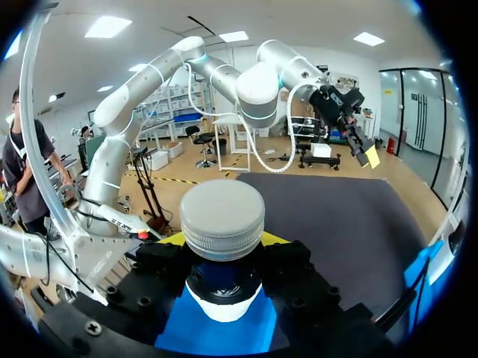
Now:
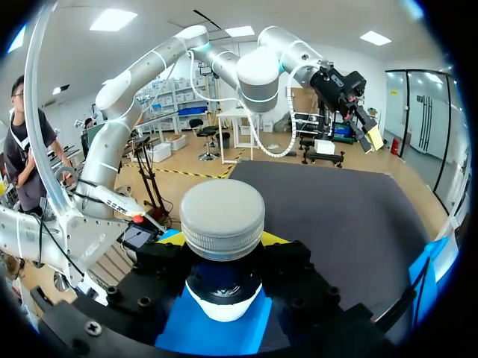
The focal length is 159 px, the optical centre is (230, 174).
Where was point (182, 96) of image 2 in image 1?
[178, 103]
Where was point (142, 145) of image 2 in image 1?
[140, 156]
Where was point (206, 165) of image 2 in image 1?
[204, 172]
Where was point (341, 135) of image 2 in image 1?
[337, 137]
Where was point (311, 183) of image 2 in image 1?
[309, 195]
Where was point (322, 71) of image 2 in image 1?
[322, 91]
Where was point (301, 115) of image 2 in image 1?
[297, 118]
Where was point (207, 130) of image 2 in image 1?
[203, 137]
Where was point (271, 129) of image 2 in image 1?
[267, 133]
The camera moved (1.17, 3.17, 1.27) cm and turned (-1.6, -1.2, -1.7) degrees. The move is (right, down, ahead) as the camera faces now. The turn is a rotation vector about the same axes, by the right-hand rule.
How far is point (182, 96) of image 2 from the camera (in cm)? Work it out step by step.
Match in image 1: (178, 103)
Lens distortion: too large to triangulate
Depth ≈ 385.7 cm
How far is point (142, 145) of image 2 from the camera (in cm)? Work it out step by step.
Match in image 1: (140, 156)
Lens distortion: too large to triangulate
Depth ≈ 99.5 cm
